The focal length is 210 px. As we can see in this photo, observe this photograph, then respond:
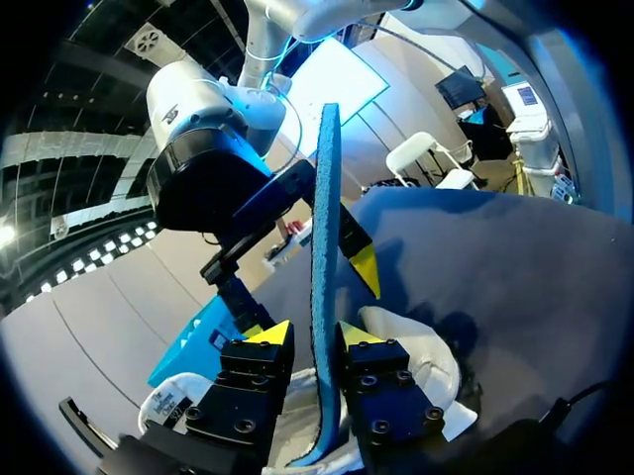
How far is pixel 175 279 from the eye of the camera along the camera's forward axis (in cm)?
211.0

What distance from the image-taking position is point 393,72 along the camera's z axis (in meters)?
1.605

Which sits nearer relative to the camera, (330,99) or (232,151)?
(232,151)

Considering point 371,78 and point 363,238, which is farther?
point 371,78

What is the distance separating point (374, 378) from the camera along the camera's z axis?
0.062m

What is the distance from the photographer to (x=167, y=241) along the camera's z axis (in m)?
2.153

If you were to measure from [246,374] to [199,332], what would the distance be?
17.71 inches

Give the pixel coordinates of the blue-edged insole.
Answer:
(324, 246)

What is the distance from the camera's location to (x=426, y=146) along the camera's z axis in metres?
1.254

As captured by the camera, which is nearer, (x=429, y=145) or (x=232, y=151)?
(x=232, y=151)

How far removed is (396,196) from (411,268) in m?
0.366

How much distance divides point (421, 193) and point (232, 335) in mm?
623

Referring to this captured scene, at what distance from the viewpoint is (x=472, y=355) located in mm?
125

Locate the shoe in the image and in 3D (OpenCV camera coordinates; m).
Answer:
[416, 357], at (0.052, 0.060, 0.087)

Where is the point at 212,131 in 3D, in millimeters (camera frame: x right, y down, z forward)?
(-61, -65, 100)

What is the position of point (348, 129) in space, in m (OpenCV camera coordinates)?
(0.322, -1.112, 1.832)

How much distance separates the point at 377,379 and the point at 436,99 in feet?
8.774

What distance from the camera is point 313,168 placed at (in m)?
0.139

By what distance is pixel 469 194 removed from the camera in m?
0.308
